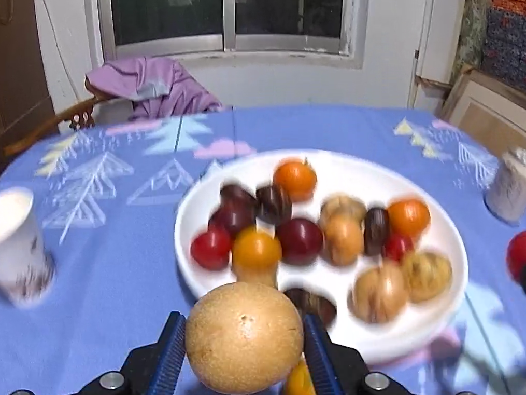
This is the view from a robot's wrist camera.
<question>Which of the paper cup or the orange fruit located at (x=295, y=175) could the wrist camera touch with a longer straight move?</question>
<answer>the orange fruit</answer>
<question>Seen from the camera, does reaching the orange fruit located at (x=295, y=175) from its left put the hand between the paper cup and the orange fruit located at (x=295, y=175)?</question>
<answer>yes</answer>
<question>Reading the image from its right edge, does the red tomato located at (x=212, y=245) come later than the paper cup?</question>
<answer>no</answer>
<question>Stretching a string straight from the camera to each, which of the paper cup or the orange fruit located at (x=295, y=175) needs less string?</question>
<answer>the paper cup</answer>
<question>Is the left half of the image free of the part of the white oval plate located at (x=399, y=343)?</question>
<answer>yes</answer>
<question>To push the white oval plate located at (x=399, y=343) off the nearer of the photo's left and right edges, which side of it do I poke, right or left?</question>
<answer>left</answer>
